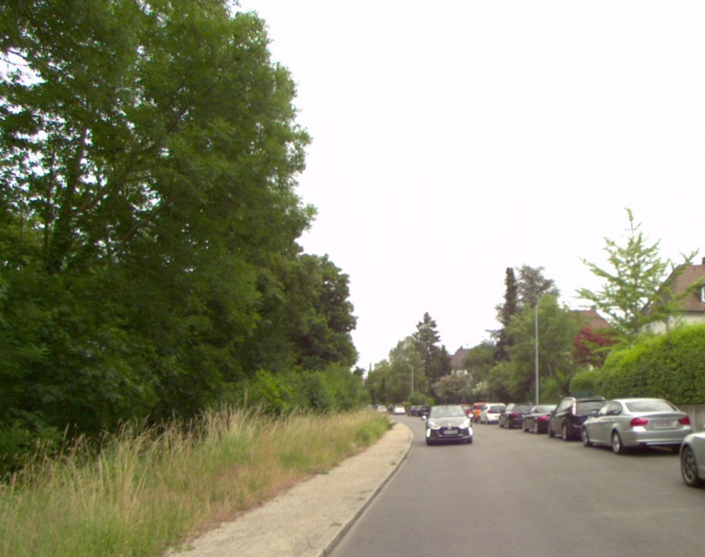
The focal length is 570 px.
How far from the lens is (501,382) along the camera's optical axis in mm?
48932

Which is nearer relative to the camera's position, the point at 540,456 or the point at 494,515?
the point at 494,515

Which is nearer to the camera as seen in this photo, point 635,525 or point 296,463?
point 635,525

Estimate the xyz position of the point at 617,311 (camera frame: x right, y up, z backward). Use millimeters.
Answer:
(17825, -1896, -36521)

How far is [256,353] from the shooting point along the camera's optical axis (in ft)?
84.5

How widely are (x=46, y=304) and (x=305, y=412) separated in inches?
334

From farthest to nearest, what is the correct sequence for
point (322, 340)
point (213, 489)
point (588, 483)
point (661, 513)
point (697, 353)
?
point (322, 340) → point (697, 353) → point (588, 483) → point (213, 489) → point (661, 513)

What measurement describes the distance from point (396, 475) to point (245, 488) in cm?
473

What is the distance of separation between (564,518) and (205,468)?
5114 mm

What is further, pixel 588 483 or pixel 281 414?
pixel 281 414

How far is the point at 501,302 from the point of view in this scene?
63.9m

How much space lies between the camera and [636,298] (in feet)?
109

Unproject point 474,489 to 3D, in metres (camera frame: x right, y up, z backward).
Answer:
(2.25, -3.82, -9.84)

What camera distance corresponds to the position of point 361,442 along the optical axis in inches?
680

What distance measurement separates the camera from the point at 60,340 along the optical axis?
1200 cm

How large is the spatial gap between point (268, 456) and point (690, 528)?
20.5 ft

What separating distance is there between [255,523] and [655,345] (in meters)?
17.8

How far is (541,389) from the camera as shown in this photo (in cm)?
3962

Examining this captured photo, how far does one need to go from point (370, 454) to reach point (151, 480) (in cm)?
953

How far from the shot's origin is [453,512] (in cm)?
768

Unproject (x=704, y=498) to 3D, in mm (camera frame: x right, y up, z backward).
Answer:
(5330, -3214, -7435)

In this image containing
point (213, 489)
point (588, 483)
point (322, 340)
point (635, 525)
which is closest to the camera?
point (635, 525)

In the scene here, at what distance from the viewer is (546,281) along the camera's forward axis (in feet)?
209
